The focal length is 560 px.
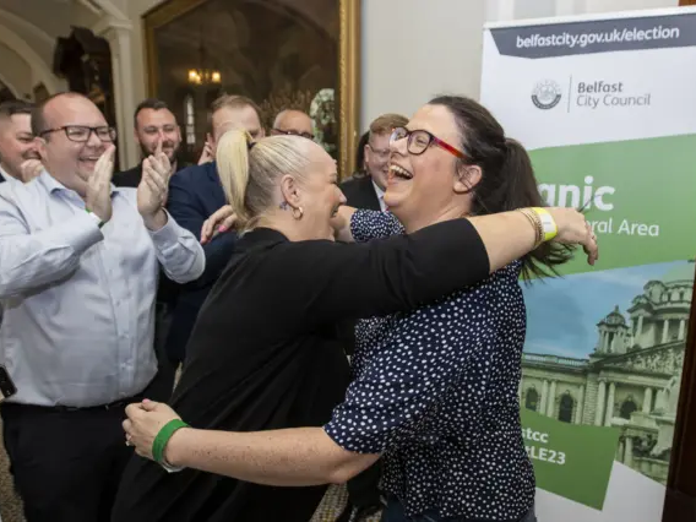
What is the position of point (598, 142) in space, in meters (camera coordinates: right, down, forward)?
(0.92, -0.43, 2.06)

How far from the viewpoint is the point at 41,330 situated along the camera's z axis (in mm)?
1590

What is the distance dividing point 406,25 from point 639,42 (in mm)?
1427

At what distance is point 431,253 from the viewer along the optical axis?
2.89 feet

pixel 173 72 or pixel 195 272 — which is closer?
pixel 195 272

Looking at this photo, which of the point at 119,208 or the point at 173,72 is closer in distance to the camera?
the point at 119,208

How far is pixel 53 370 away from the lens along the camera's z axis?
1590 mm

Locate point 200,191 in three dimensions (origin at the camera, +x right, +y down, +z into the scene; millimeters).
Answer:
(-580, -272, 2179)

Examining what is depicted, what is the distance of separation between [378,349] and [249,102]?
6.17 feet

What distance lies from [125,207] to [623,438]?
78.0 inches

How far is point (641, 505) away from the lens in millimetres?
2151

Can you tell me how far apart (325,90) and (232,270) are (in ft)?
8.69

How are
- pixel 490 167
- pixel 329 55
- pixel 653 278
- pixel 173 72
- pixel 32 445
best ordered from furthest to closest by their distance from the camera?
pixel 173 72, pixel 329 55, pixel 653 278, pixel 32 445, pixel 490 167

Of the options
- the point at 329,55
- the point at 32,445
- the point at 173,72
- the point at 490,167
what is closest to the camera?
the point at 490,167

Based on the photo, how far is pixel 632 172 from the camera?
6.62 feet

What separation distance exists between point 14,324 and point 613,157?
207 centimetres

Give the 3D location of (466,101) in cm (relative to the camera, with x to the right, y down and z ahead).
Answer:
(24, -32, 113)

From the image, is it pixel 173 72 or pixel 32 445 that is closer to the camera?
pixel 32 445

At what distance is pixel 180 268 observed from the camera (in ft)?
5.74

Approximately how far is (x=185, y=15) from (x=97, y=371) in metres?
3.97

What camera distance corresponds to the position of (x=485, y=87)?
2.25 meters

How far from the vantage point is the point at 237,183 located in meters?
1.24

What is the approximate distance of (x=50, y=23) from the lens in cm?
732
